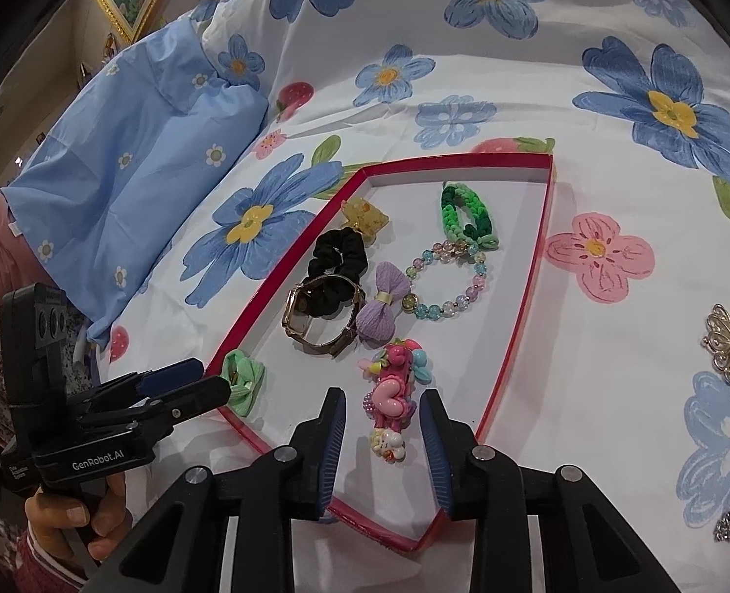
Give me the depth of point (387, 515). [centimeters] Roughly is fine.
about 12cm
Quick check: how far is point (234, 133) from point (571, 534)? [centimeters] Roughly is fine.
about 74cm
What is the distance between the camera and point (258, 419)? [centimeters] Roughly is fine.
about 20cm
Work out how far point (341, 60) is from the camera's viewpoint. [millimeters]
about 430mm
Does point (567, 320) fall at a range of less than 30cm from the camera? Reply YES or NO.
YES
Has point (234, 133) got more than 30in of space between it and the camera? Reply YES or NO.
NO
